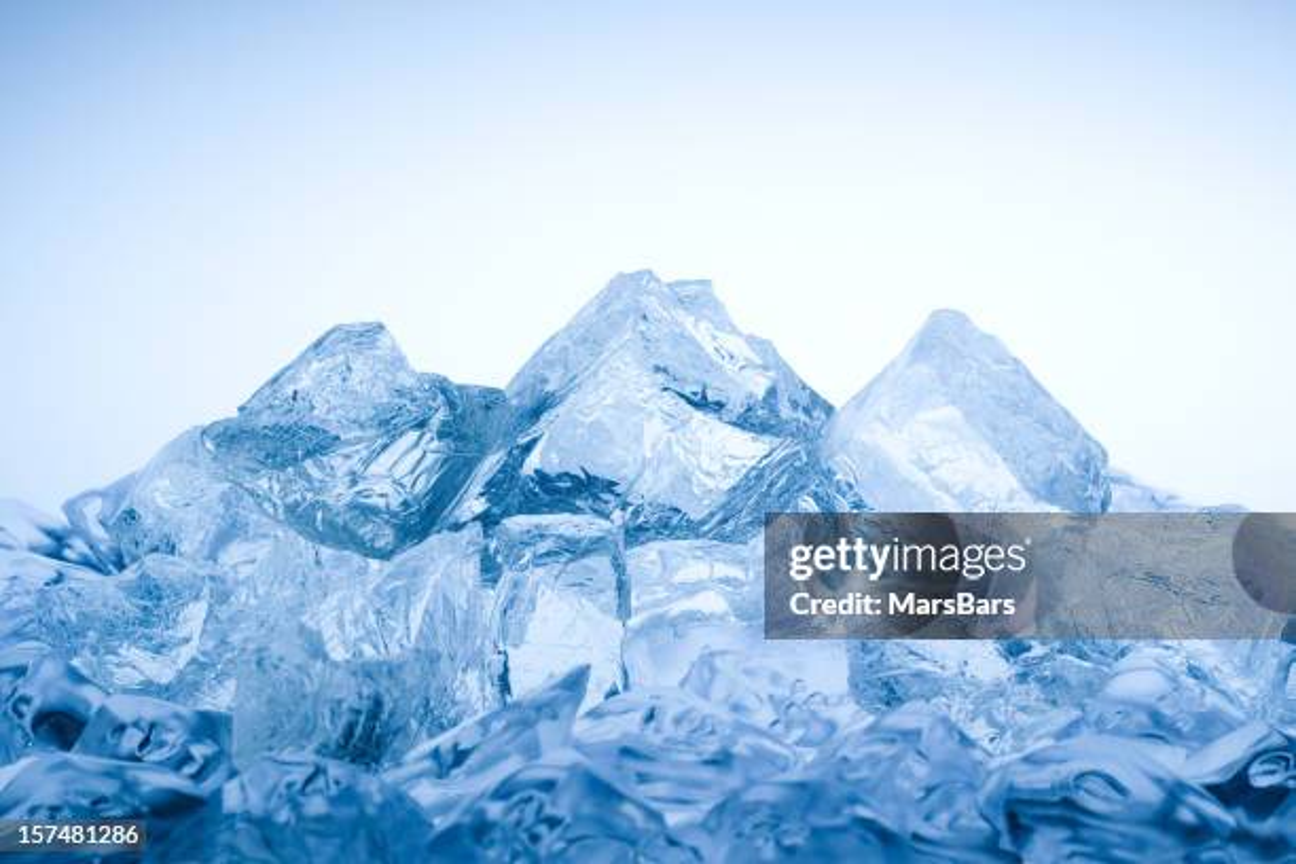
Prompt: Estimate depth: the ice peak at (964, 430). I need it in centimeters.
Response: 29.1 centimeters.

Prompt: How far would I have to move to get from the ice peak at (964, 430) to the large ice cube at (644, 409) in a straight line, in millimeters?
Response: 52 millimeters.

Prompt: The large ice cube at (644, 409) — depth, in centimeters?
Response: 27.6 centimeters.

